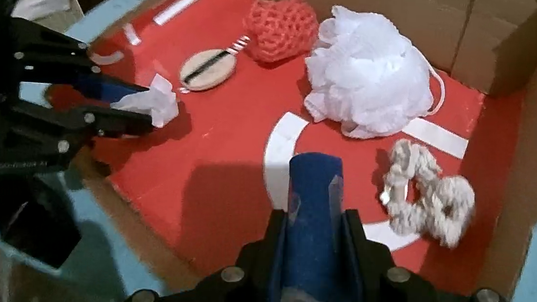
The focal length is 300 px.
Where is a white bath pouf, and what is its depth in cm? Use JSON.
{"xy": [369, 71], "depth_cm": 17.8}
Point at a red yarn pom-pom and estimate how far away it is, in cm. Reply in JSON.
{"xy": [281, 32], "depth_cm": 22.7}
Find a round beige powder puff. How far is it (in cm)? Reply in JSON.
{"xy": [208, 68], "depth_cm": 25.2}
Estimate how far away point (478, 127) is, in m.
0.219
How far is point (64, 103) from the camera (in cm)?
19.7
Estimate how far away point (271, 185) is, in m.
0.196
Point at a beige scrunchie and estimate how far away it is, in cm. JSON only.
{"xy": [430, 195], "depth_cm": 16.5}
